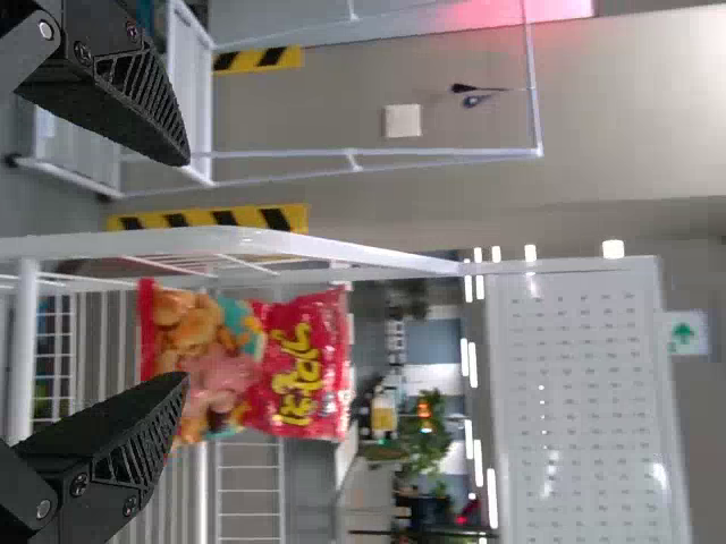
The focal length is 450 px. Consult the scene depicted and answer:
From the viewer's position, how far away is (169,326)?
16.76 inches

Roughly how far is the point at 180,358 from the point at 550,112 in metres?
1.523

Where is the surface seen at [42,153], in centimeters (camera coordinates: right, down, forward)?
(-96.6, -34.6, 133.3)

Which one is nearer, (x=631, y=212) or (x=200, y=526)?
(x=200, y=526)

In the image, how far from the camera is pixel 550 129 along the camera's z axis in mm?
1529

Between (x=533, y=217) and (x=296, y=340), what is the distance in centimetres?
138.7

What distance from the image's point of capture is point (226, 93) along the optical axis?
1.723 metres

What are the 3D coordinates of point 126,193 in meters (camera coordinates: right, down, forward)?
(-0.902, -0.286, 1.696)

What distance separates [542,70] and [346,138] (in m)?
0.733

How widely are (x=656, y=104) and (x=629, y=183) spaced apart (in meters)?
0.289

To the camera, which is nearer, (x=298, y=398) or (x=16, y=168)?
(x=298, y=398)

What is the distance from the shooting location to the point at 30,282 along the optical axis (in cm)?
30.0

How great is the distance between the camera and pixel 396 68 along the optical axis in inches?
64.47

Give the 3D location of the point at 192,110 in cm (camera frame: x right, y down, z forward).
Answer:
(-57.3, -53.2, 149.6)

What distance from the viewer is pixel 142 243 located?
0.286 metres

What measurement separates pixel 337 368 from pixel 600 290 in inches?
12.05

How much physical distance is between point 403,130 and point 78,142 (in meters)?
1.104

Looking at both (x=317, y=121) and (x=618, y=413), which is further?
(x=317, y=121)

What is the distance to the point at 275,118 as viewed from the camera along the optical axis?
168.1 centimetres

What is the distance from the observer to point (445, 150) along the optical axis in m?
1.311

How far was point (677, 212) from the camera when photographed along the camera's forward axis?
163.1cm
